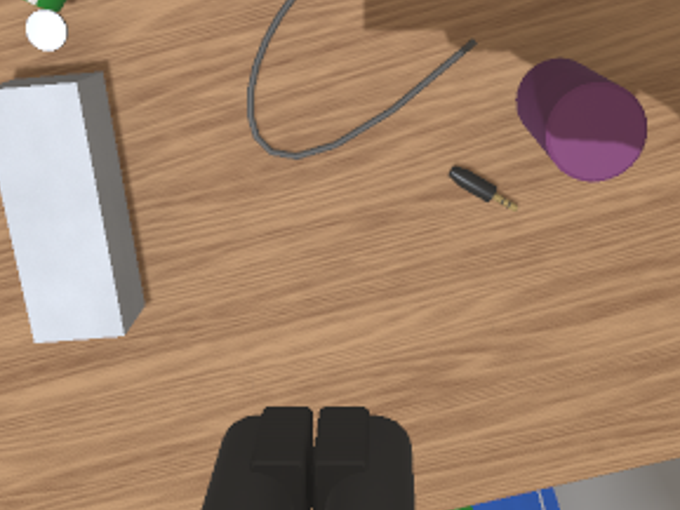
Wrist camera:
How far away from the viewer does the cylinder located at x=582, y=118 sit in millimeters? No need to be exact. Format: JSON
Answer: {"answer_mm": 303}
How far away from the viewer does the block located at x=64, y=205 sit in millimeters? No need to be exact. Format: JSON
Answer: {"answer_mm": 372}
How far away from the viewer does the spot at pixel x=422, y=421 sit in millimeters? No need to be exact. Format: JSON
Answer: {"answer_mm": 438}
How far away from the viewer does the coin located at x=45, y=29 sit in millimeters? No need to be exact. Format: JSON
Answer: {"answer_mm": 378}
How far away from the viewer does the spot at pixel x=438, y=31 sit in millimeters? No need to be exact. Format: JSON
Answer: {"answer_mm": 370}
How far away from the viewer does the plug located at x=478, y=186 sit in millimeters? No need to be exact. Format: JSON
Answer: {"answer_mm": 385}
